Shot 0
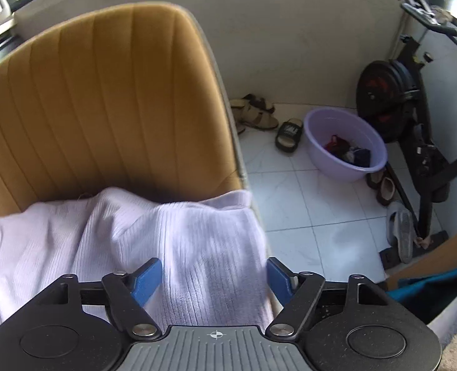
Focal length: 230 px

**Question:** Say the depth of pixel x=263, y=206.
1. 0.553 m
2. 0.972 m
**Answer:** 2

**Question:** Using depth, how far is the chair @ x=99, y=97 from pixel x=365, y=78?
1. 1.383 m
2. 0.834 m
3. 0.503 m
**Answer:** 1

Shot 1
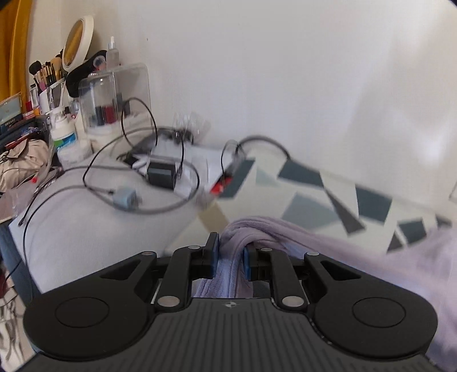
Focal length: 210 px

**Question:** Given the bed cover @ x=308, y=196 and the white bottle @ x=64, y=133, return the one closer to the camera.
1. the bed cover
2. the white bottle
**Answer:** 1

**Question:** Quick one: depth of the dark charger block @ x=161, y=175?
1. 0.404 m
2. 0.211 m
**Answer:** 1

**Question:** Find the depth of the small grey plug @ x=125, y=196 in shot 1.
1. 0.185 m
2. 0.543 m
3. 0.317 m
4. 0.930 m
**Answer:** 3

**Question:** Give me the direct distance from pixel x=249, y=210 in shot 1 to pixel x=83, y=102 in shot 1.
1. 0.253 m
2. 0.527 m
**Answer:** 2

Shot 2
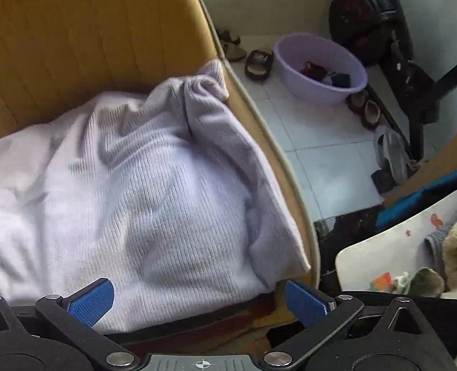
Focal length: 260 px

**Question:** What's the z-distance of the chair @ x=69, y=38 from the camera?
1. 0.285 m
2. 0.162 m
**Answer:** 1

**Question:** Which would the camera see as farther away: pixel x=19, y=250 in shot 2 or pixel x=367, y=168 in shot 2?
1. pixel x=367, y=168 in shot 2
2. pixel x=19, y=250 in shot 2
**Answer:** 1

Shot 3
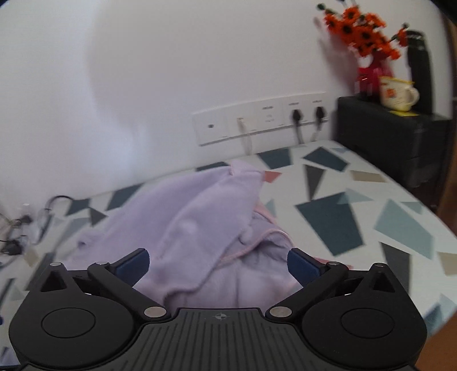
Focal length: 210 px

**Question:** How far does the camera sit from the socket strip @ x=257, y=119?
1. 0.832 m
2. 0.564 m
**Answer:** 2

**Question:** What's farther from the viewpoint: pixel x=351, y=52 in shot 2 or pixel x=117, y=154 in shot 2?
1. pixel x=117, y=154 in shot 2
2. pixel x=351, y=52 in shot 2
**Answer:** 2

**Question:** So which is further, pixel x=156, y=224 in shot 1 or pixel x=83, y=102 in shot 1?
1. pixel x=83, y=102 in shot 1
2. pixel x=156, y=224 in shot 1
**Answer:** 1

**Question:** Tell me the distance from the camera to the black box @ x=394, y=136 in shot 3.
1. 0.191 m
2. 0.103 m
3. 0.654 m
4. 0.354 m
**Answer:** 4

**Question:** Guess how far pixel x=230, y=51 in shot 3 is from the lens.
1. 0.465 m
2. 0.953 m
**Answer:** 1

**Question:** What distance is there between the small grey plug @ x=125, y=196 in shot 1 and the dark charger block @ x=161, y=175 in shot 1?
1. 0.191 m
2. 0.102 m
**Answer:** 2

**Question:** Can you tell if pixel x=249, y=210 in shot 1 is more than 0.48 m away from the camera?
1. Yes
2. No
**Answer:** 2

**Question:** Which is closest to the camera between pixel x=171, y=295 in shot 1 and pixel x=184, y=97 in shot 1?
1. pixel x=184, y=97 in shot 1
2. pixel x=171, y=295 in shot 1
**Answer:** 2

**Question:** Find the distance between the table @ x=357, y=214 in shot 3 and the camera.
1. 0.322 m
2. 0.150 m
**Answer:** 1

